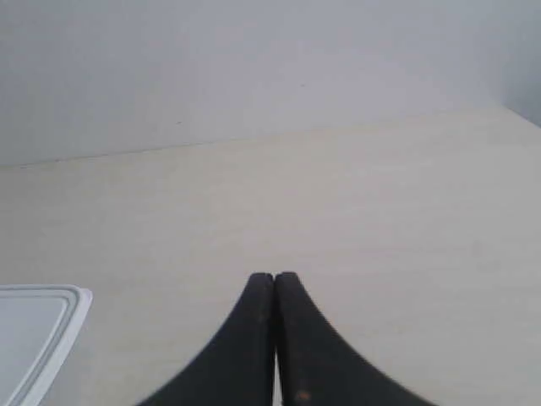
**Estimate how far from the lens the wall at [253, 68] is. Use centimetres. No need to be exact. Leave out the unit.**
65

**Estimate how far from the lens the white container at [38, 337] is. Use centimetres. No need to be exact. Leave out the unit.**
29

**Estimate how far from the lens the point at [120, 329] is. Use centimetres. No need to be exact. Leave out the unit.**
36

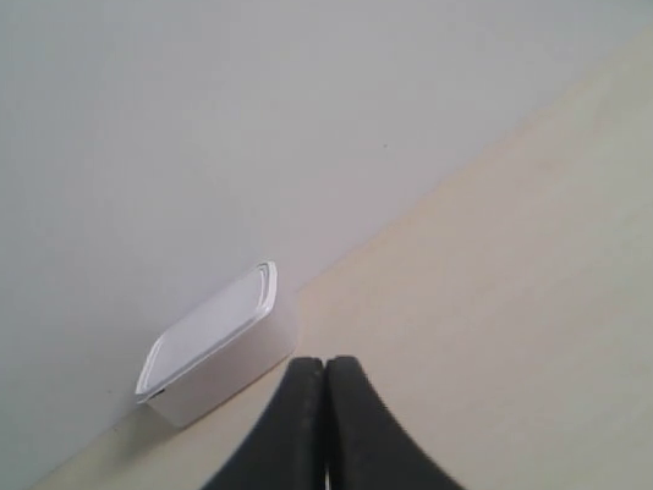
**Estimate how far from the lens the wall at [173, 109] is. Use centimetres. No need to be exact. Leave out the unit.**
64

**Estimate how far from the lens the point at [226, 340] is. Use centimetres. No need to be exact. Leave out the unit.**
60

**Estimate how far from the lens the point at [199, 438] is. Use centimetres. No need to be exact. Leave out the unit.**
61

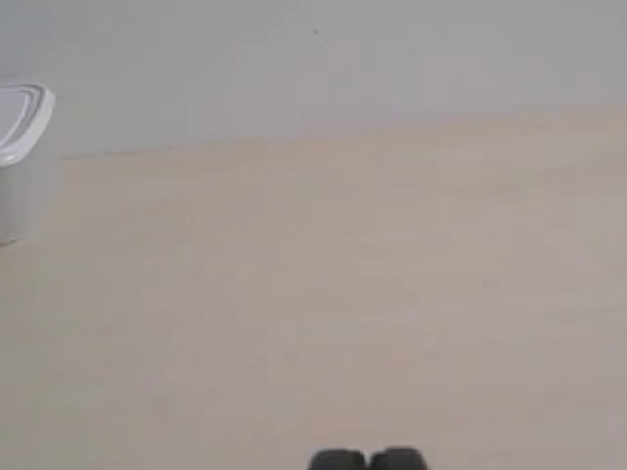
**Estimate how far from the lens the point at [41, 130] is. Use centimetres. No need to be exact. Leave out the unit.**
59

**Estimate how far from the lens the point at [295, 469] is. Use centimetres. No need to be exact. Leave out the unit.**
39

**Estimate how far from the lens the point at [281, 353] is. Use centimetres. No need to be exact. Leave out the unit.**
47

